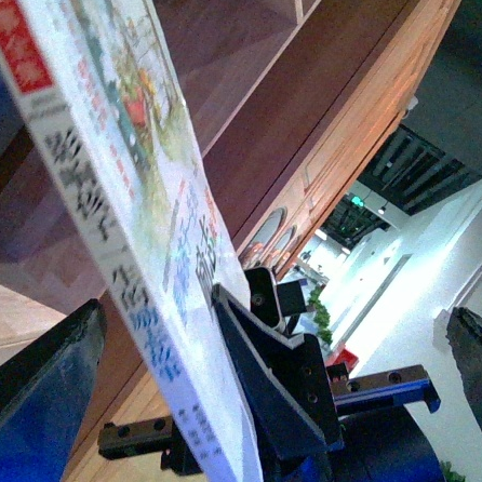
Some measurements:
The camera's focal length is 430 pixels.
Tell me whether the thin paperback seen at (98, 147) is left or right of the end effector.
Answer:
left
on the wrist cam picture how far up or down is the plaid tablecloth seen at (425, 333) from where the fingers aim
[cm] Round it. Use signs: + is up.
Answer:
Can't see any plaid tablecloth.
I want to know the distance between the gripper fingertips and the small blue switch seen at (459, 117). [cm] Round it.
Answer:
Not visible.
